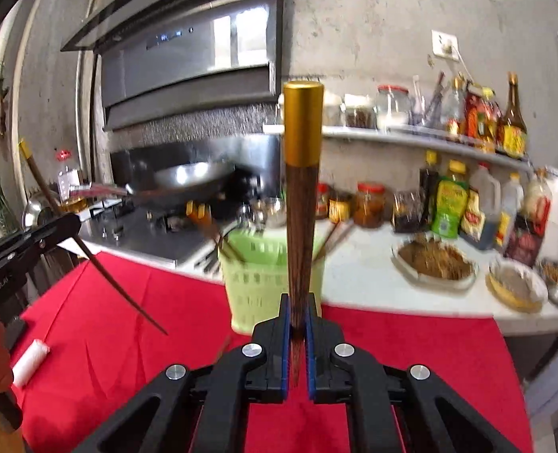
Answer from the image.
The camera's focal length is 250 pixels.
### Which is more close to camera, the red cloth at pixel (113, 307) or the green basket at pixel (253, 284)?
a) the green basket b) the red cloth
a

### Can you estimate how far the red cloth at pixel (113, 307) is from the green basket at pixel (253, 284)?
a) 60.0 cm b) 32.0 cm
b

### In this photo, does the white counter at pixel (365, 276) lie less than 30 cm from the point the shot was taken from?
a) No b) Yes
a

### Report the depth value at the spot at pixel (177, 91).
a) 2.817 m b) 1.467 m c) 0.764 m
c

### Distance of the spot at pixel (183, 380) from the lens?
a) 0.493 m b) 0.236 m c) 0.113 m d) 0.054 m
d

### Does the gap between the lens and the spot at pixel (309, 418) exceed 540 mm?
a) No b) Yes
a

